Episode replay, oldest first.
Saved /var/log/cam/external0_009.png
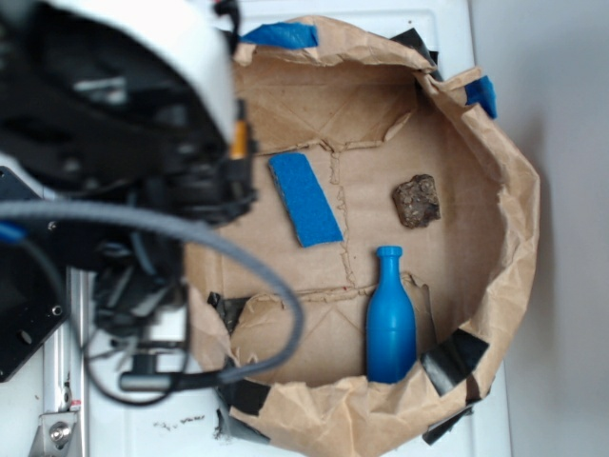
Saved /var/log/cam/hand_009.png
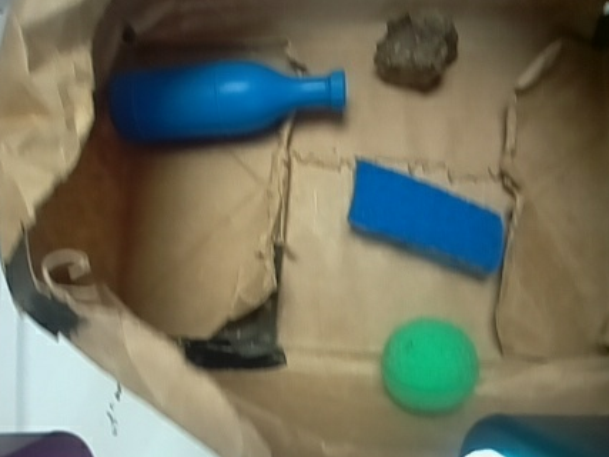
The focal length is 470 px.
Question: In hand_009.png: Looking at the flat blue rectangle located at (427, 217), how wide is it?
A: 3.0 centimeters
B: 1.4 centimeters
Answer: A: 3.0 centimeters

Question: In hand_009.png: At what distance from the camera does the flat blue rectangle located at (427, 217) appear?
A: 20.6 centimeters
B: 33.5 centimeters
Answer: A: 20.6 centimeters

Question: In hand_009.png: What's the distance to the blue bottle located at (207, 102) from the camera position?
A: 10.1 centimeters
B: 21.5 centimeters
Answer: B: 21.5 centimeters

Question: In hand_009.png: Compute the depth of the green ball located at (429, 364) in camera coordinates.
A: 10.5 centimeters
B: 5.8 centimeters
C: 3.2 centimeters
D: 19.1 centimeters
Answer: D: 19.1 centimeters

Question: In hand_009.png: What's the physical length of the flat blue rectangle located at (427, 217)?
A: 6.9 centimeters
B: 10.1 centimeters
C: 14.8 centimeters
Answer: A: 6.9 centimeters

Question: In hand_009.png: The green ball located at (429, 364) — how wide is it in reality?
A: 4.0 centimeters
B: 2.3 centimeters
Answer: A: 4.0 centimeters

